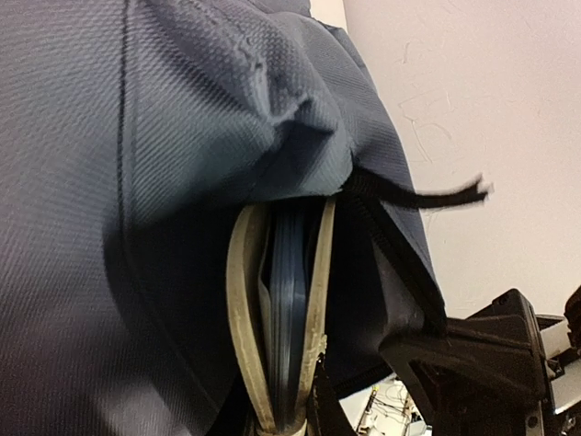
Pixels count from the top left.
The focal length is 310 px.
What's the camera's distance to point (501, 231) in cm? Just the number. 57.9
Give the depth of point (415, 14) relative to the camera. I need it in cm. Just the number. 49.8
How far does the camera sit from point (471, 398) in cm? Just the number. 12.2
I'm trying to figure out if point (297, 360) or point (532, 213) is closer to the camera. Which? point (297, 360)
Is point (515, 235) at less than 83 cm from the camera? Yes.
